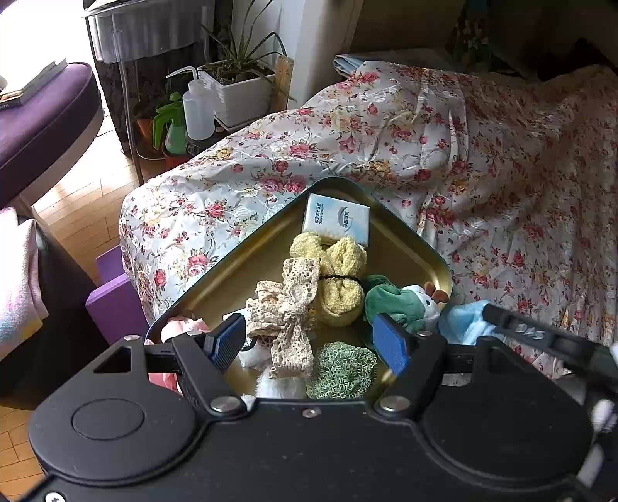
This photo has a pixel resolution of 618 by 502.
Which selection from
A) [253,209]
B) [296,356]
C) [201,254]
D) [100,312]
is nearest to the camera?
[296,356]

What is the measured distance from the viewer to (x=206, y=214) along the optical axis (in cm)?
32.2

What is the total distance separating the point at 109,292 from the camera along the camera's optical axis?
0.417 meters

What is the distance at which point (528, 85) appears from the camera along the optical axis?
507 mm

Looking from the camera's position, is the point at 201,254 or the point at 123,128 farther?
the point at 123,128

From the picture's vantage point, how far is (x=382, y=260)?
13.00 inches

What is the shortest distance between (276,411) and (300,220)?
28.0 centimetres

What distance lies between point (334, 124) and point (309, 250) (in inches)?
7.56

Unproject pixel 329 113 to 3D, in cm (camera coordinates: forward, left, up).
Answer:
(35.7, -2.3, 18.6)

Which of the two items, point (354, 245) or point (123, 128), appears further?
point (123, 128)

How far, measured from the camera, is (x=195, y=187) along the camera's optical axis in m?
0.338

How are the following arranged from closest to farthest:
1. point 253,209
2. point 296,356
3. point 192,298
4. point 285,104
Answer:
point 296,356 → point 192,298 → point 253,209 → point 285,104

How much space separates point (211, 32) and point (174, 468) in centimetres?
78.8

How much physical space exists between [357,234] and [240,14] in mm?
634

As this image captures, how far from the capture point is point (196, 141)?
0.552m

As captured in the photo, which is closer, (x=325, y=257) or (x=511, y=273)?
(x=325, y=257)

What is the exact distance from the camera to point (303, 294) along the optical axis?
248mm

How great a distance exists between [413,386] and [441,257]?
0.907 ft

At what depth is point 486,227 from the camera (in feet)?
1.204

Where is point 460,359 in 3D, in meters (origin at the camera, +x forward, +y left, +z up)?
(0.084, -0.050, -0.037)

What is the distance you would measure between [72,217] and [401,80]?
3.148 ft

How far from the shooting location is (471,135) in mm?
344

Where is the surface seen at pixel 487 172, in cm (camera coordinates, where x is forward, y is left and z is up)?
(34.2, -24.7, 11.1)
